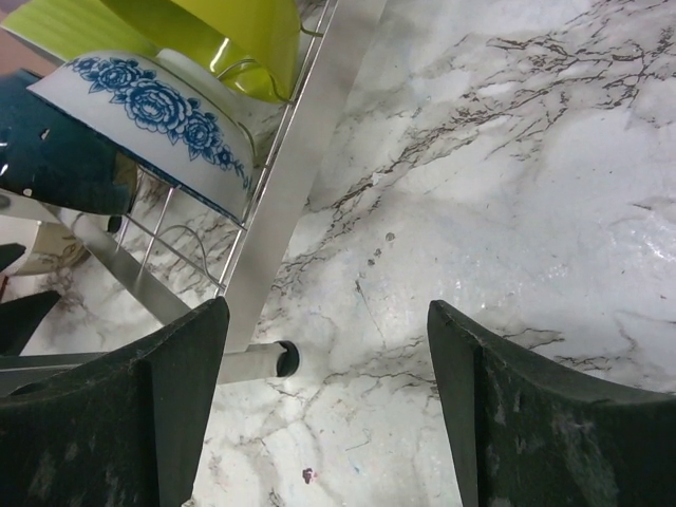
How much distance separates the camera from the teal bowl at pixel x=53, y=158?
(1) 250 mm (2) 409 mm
1
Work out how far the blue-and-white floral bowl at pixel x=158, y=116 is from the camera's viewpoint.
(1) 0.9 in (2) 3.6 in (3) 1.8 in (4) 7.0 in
4
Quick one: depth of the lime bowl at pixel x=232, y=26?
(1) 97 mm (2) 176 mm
2
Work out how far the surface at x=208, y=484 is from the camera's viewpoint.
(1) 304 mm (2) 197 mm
1
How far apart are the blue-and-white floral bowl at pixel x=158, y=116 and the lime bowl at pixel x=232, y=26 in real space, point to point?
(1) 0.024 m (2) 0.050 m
2
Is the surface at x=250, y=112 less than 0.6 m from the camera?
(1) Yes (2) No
1
